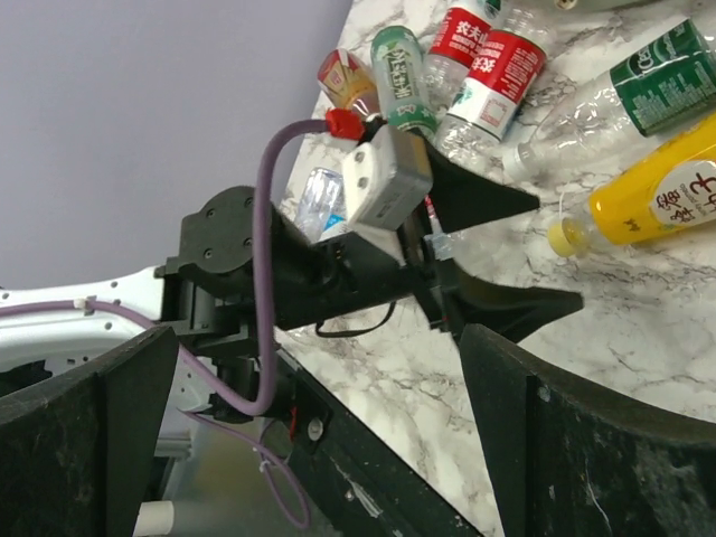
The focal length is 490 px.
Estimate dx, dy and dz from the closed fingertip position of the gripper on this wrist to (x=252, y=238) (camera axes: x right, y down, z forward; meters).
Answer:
(-0.046, -0.036, 0.119)

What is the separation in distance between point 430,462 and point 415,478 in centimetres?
2.6

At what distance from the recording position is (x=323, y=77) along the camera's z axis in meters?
0.728

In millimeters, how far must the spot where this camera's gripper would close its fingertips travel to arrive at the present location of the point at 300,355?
582

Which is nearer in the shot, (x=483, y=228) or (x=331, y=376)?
(x=483, y=228)

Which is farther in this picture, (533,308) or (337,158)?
(337,158)

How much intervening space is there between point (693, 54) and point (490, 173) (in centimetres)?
21.1

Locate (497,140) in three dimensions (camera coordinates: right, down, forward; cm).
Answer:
(14.0, -12.9, 49.6)

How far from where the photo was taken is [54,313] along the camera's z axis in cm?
36.4

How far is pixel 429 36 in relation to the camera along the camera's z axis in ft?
2.172

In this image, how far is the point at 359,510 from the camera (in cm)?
54.8

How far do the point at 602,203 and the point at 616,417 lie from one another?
334 mm

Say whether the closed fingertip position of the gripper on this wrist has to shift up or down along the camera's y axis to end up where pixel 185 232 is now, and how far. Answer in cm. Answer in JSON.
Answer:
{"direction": "up", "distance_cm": 4.1}

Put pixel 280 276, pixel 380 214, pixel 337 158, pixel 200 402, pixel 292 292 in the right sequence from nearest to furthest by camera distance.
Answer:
pixel 380 214 < pixel 280 276 < pixel 292 292 < pixel 200 402 < pixel 337 158

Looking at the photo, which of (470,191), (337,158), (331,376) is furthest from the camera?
(337,158)

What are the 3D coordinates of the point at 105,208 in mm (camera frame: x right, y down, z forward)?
(-406, -96, 762)

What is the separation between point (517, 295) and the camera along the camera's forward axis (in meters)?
0.301

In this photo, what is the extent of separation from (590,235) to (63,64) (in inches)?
28.72

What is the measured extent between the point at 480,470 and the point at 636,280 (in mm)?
215

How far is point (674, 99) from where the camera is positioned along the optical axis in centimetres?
35.2

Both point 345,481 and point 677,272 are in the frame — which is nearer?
point 677,272

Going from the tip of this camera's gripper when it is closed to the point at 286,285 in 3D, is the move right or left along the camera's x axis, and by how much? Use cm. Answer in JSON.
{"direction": "left", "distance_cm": 3.1}

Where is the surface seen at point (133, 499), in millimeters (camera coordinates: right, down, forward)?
(-54, 56, 114)

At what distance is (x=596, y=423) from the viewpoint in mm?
75

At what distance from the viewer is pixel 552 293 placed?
1.017 feet

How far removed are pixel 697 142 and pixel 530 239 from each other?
0.554 ft

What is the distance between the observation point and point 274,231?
269 mm
